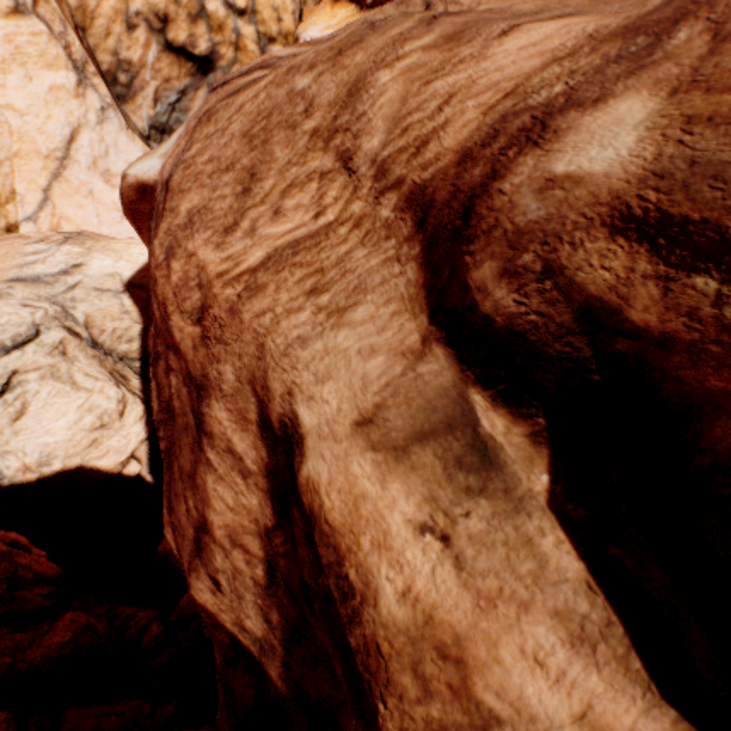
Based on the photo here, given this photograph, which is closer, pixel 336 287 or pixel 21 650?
pixel 336 287

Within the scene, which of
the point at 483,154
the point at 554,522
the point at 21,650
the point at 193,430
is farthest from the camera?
the point at 21,650

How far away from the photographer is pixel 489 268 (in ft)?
12.2

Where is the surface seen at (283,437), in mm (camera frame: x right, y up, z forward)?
(-721, -608, 4793)

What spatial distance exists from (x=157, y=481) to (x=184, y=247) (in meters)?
15.3

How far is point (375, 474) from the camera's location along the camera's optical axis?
4.04m

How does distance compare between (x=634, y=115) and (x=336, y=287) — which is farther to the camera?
(x=336, y=287)

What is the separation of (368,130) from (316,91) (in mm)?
1006

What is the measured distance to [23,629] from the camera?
1009 centimetres

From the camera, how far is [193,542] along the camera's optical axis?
6.90 meters

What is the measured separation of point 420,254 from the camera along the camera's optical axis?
456cm

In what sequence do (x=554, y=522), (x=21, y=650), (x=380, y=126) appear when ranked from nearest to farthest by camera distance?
(x=554, y=522), (x=380, y=126), (x=21, y=650)

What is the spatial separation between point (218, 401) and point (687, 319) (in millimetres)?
4243

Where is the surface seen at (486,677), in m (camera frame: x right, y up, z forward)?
(0.70, -1.80, 3.37)

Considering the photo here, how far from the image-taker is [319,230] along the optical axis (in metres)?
5.22

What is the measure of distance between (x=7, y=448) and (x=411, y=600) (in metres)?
14.2

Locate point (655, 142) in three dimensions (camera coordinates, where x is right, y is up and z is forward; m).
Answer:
(1.77, 1.38, 3.31)

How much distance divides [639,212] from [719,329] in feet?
2.59

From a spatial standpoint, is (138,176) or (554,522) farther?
(138,176)

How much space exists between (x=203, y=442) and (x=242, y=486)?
0.73m

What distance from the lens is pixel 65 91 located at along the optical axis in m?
18.2

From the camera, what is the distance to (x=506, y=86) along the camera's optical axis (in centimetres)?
449

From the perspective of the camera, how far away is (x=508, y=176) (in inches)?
151
